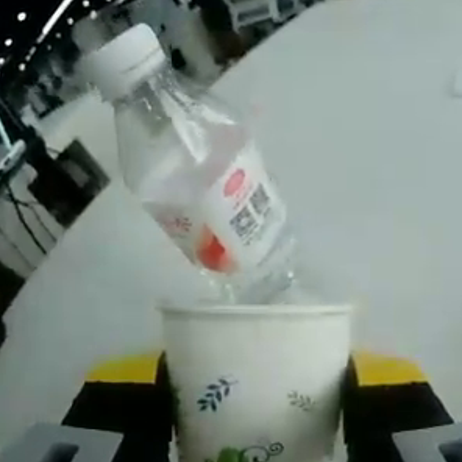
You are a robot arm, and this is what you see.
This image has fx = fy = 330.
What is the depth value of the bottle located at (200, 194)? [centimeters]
13.2 centimeters
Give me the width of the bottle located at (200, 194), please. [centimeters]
5.6 centimeters
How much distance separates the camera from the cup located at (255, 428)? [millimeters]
77 millimeters
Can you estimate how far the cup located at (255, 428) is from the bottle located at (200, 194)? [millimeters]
89 millimeters
